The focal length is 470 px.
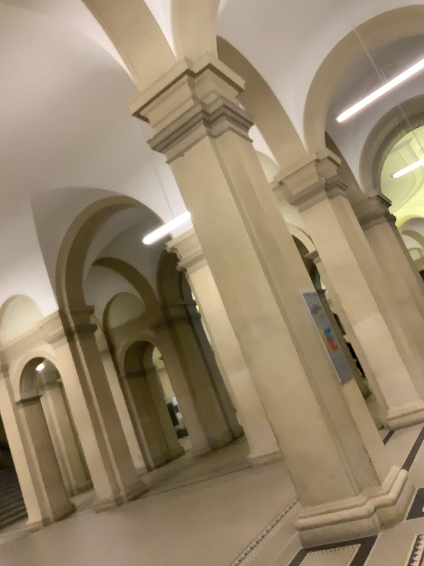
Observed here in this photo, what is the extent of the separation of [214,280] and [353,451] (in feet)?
6.67

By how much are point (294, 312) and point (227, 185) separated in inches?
55.8

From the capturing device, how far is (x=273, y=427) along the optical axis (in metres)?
4.44

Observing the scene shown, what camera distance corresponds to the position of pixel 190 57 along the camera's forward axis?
192 inches

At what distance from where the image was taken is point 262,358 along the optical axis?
4.49 meters

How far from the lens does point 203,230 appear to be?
16.0 ft

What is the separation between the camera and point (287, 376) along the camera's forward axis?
436 cm

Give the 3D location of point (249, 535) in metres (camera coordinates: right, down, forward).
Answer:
(0.40, 2.63, 4.85)

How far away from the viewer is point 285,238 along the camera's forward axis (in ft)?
15.9

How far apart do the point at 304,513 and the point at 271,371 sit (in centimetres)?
127

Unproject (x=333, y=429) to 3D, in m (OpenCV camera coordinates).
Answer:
(1.09, 1.35, 4.22)

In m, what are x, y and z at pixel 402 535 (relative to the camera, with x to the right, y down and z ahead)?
(1.47, 1.98, 3.66)

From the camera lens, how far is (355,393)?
4566 millimetres

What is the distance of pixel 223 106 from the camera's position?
16.3ft

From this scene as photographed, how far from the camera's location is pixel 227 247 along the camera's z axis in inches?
186
